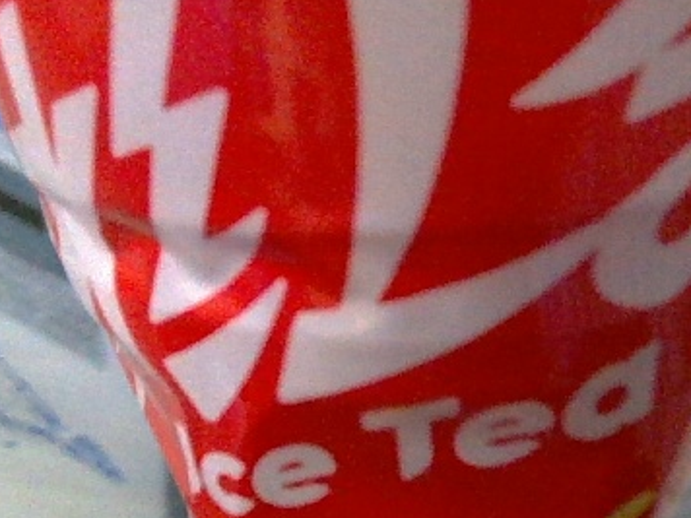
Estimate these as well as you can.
1. Estimate how far from the lens the drink at column 410, row 208 is. A rough figure will do.
2 inches
2. How far is pixel column 503, row 142 from where the picture was taken? A rough figure will do.
2 inches
3. Taking 1 inch as the threshold, is pixel column 393, row 243 beyond it from the camera? Write 1 for yes and 0 for no.
1
4. Please tell me the depth of pixel column 625, row 136 as seen from the camera. A rough figure will do.
2 inches
5. Give me the depth of pixel column 690, row 173. A rough figure will do.
2 inches
6. What's the range from the camera to pixel column 490, row 179? A rough figure will do.
2 inches
7. What is the distance between the camera and pixel column 457, row 0? A rough figure will do.
2 inches
